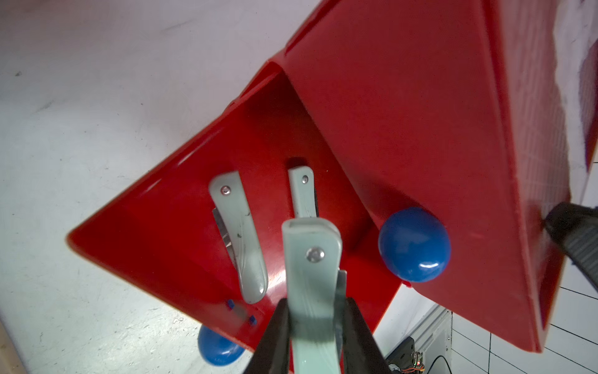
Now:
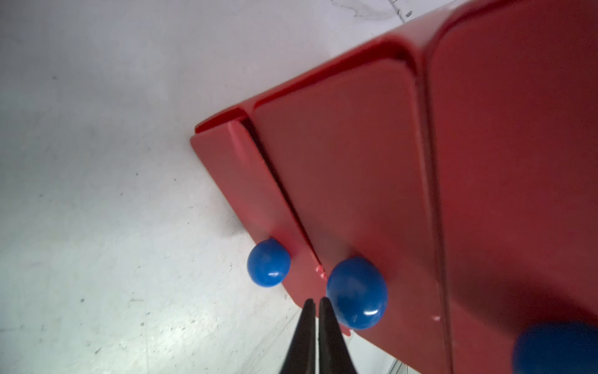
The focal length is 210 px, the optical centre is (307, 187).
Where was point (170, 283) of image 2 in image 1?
hidden
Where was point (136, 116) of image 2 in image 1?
[182, 113]
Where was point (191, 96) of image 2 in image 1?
[213, 92]
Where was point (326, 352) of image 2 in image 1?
on the gripper
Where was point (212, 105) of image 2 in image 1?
[228, 95]
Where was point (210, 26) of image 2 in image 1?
[218, 35]
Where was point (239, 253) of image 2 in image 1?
hidden
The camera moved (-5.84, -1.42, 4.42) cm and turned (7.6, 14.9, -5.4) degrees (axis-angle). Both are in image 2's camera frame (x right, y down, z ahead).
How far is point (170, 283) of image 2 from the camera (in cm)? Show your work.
Same point in image 1: hidden, so can't triangulate
Depth ≈ 14.3 cm
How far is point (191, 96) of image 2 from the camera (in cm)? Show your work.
Same point in image 1: (213, 92)
Lens distortion: small, but non-square pixels can throw off triangulation
Depth ≈ 14.7 cm
